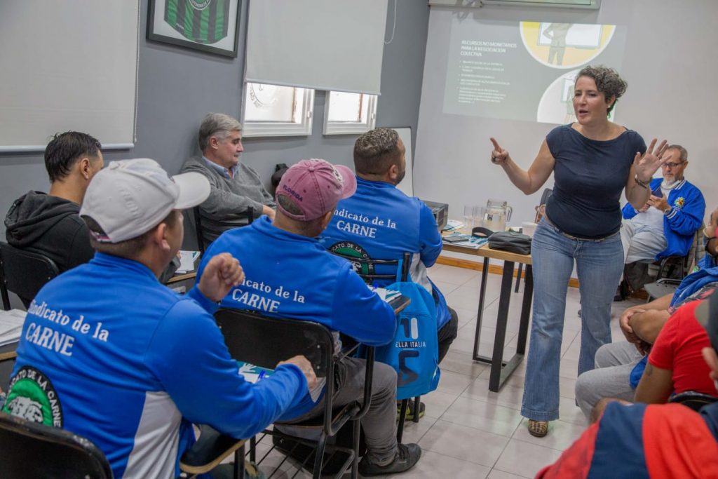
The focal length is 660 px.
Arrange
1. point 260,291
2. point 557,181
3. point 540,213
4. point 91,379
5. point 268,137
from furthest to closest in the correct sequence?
point 268,137 → point 540,213 → point 557,181 → point 260,291 → point 91,379

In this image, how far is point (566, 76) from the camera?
6.04 meters

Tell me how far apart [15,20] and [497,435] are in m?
2.68

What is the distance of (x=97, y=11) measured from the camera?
2.99 metres

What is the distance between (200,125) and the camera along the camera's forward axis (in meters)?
3.82

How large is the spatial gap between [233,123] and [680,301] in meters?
2.53

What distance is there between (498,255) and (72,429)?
8.18 ft

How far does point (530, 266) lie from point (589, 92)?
1.25 metres

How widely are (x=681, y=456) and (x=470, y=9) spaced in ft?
19.7

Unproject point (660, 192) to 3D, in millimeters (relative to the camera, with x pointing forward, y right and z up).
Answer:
(5281, 2392, 373)

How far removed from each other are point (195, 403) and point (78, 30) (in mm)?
2304

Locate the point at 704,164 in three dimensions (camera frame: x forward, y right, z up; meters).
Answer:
(5.66, 2.94, 0.64)

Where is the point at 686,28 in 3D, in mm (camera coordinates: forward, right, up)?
(5617, 2763, 1783)

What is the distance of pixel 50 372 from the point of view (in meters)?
1.17

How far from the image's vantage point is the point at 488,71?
6312mm

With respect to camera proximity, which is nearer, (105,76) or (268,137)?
(105,76)

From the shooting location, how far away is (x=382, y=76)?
584 centimetres

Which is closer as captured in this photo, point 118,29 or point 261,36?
point 118,29

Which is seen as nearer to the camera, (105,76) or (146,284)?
(146,284)

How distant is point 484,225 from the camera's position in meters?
3.81

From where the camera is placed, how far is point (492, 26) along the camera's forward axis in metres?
6.23

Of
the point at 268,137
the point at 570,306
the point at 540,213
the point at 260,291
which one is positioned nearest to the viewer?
the point at 260,291

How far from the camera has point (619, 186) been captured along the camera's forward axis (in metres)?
2.82
